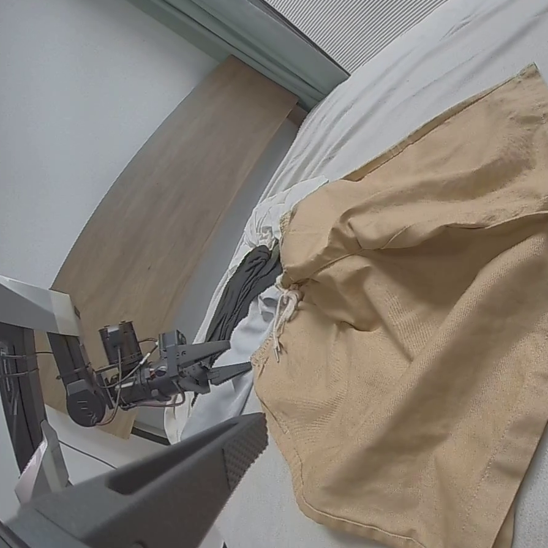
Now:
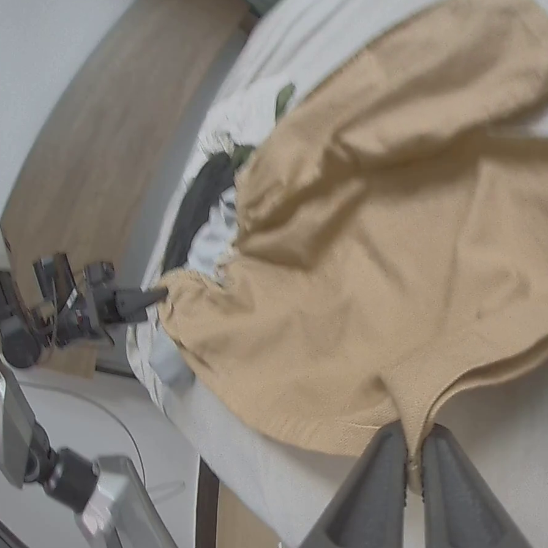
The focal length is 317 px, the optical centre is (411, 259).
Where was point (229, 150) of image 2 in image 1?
[270, 244]
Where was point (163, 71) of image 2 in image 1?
[217, 159]
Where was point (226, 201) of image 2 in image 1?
[264, 298]
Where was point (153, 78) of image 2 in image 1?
[209, 165]
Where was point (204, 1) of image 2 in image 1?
[257, 95]
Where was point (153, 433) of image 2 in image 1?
hidden
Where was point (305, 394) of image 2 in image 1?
[310, 513]
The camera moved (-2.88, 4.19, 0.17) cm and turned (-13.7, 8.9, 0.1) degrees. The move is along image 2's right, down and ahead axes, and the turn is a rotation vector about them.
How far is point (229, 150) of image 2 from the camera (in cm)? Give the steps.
Match in image 1: (270, 244)
Lens distortion: too large to triangulate
Depth by eye ≈ 54.6 cm
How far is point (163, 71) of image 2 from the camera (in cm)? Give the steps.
Match in image 1: (217, 159)
Lens distortion: too large to triangulate
Depth by eye ≈ 81.2 cm
